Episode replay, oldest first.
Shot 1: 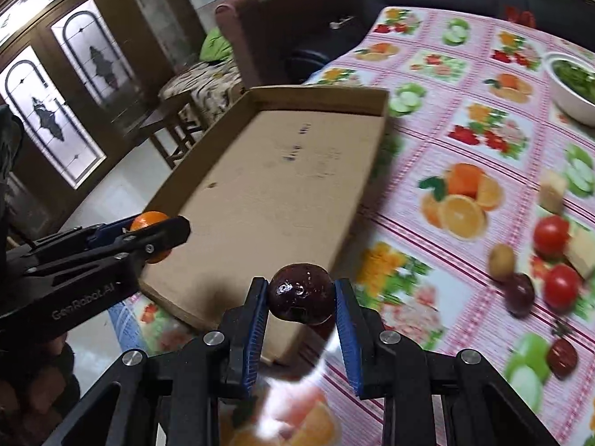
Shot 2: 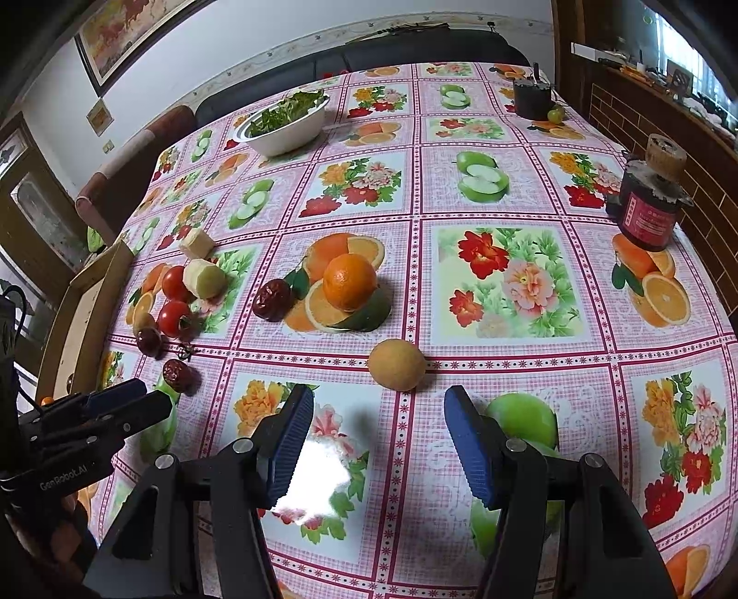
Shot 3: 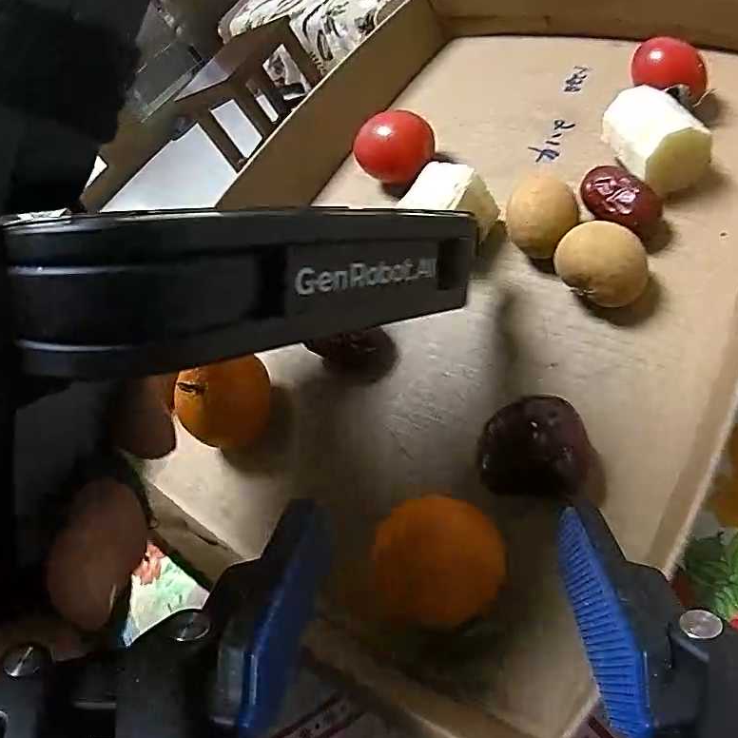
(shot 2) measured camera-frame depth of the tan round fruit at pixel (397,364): 13.3 cm
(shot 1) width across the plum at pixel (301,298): 2.8 cm
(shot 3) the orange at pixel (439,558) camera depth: 12.7 cm
